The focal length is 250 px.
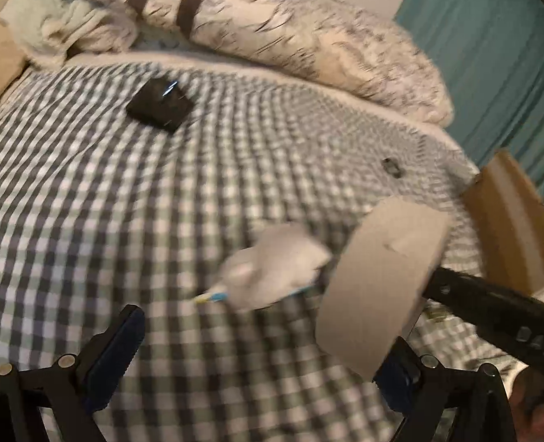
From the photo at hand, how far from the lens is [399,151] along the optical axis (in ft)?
1.359

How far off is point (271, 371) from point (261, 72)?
0.495 m

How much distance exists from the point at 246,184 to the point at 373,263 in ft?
0.500

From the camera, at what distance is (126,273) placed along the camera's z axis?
0.456ft

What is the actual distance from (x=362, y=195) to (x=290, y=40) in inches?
12.89

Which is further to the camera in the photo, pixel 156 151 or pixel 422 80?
pixel 422 80

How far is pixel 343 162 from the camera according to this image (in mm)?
305

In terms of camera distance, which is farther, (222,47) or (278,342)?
(222,47)

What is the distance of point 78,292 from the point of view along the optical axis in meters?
0.117

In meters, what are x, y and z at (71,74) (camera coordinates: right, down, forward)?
(-0.310, -0.246, 0.258)

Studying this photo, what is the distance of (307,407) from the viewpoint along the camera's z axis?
122 mm

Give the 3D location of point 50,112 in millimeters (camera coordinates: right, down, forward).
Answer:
(-258, -137, 194)

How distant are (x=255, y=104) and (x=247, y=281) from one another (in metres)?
0.269

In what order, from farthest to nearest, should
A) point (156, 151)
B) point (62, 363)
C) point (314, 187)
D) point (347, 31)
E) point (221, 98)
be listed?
point (347, 31) → point (221, 98) → point (314, 187) → point (156, 151) → point (62, 363)

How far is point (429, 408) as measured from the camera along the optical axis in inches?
1.73

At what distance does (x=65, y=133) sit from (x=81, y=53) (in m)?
0.368

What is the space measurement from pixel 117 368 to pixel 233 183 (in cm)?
17.3

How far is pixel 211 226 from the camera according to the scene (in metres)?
0.184

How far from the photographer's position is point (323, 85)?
50.3 centimetres

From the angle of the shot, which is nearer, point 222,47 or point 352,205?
point 352,205

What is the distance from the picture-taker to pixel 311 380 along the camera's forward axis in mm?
136

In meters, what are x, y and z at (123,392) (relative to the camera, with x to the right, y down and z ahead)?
(-0.077, 0.090, 0.093)

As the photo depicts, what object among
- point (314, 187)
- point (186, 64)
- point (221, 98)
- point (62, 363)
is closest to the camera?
point (62, 363)
